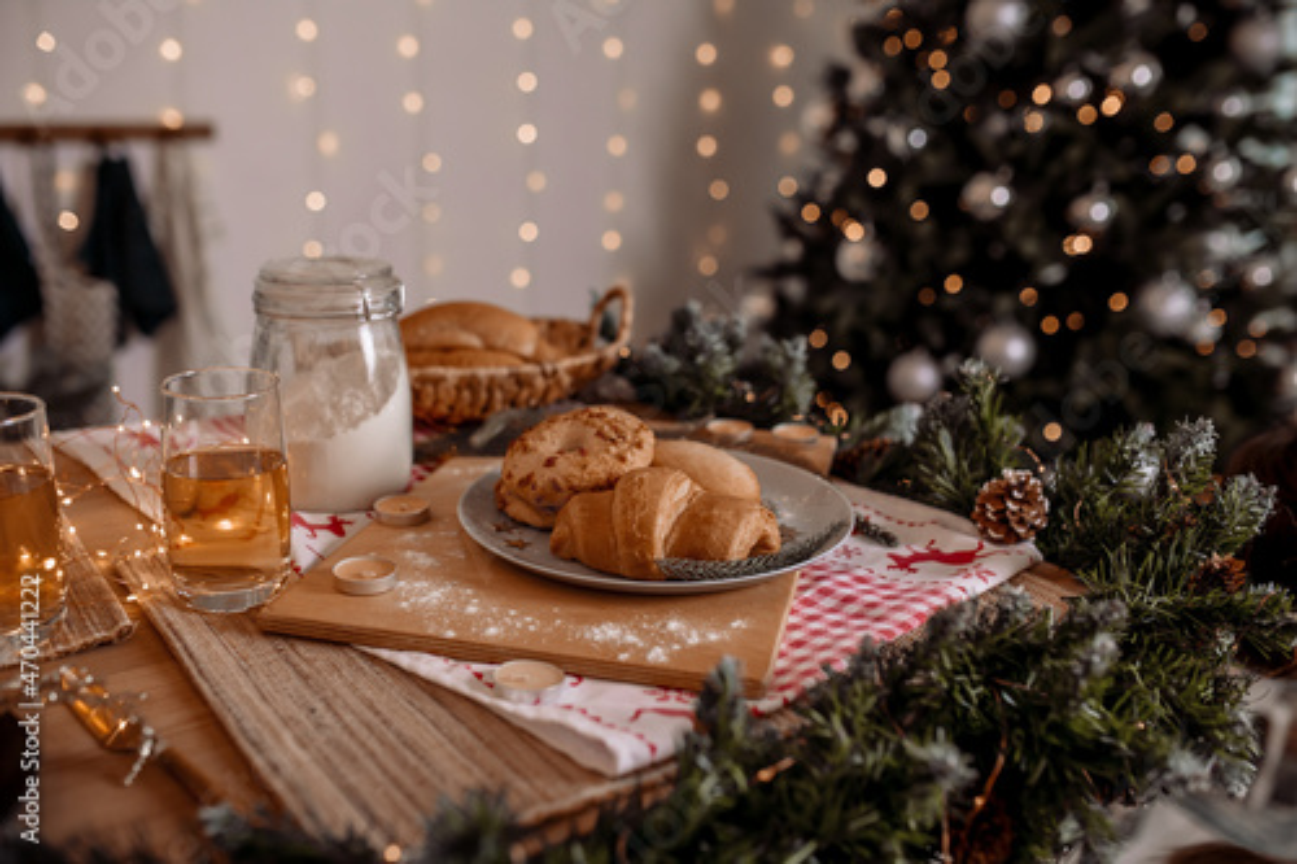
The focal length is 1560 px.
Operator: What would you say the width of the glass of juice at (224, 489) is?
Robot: 6.8 centimetres
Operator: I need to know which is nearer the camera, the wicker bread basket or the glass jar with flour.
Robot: The glass jar with flour
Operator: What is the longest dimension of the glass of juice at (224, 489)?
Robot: 13.3 centimetres
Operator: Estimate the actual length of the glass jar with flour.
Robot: 16.1 centimetres
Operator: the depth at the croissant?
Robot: 84.7 centimetres
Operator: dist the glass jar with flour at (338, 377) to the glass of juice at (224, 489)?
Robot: 16.4 centimetres
